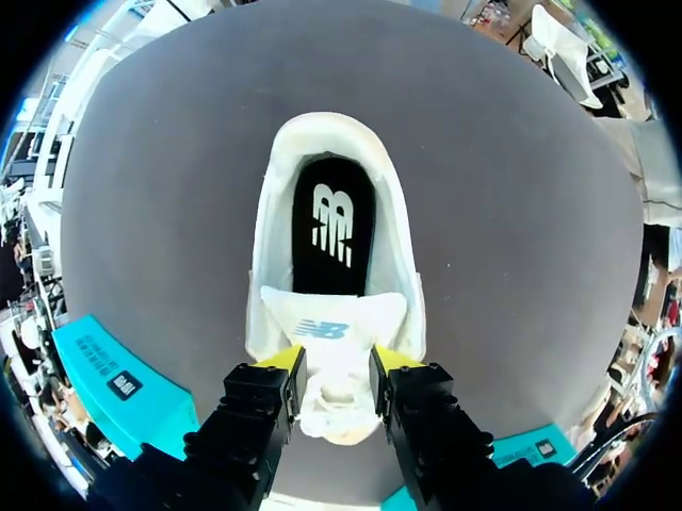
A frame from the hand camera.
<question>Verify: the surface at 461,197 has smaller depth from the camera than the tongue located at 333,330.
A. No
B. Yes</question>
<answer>A.</answer>
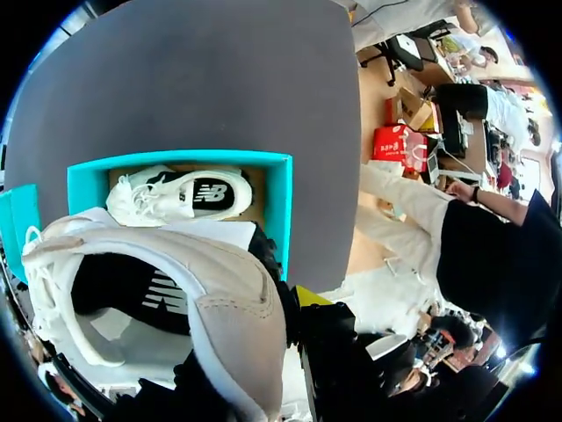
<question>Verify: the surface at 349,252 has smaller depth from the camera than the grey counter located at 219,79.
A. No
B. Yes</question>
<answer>A.</answer>
